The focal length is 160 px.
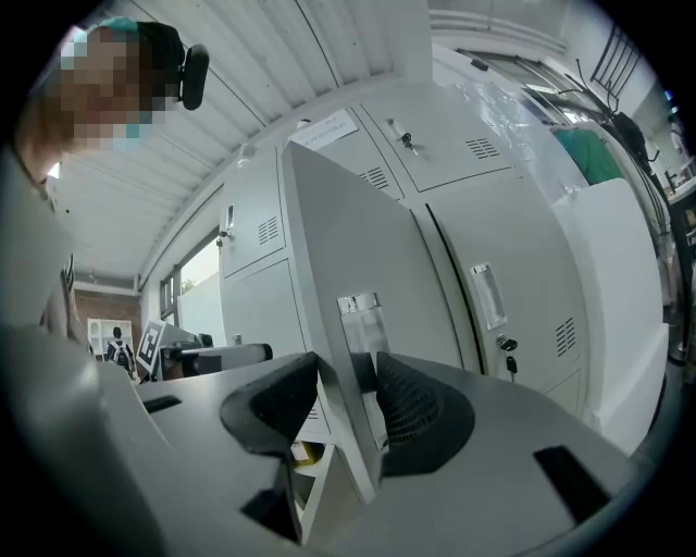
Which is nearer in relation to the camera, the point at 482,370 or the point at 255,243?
the point at 482,370

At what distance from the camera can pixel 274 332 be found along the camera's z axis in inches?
14.10

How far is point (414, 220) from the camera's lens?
11.39 inches

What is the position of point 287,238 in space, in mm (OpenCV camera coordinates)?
(-147, -90, 384)

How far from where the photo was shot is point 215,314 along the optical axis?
1551mm

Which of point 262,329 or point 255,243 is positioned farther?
point 255,243

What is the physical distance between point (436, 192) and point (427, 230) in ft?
0.287

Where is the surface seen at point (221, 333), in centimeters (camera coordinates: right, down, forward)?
(-137.4, 62.8, 148.0)

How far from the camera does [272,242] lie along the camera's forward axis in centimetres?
39.9

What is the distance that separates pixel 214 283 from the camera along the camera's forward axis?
1.635 metres

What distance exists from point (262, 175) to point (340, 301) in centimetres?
57.3

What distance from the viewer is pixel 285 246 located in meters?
0.384

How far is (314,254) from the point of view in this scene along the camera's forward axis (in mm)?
105

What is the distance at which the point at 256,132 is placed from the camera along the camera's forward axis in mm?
1105

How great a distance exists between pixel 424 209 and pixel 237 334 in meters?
0.553

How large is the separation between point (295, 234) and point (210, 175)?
6.854 feet

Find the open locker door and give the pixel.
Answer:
(348, 238)
